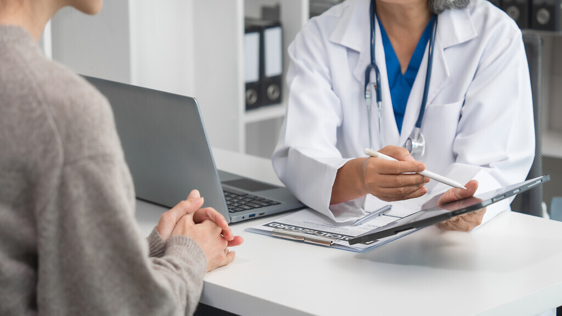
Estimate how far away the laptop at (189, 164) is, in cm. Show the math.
Edge pixels: (84, 76), (303, 206)
True span ≈ 41.5 cm
Span in the image = √((303 - 84)² + (206 - 76)²) = 255 px
Focal length ≈ 1240 px
Distance = focal length × true span / span in the image = 1240 × 41.5 / 255 = 201.8 cm
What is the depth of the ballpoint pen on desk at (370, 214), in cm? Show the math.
Edge pixels: (352, 224), (392, 206)
True span ≈ 7.2 cm
Span in the image = √((392 - 352)² + (224 - 206)²) = 44 px
Distance = focal length × true span / span in the image = 1240 × 7.2 / 44 = 202.9 cm
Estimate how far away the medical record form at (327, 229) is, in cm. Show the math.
Edge pixels: (253, 233), (416, 206)
True span ≈ 26.2 cm
Span in the image = √((416 - 253)² + (233 - 206)²) = 165 px
Distance = focal length × true span / span in the image = 1240 × 26.2 / 165 = 196.9 cm
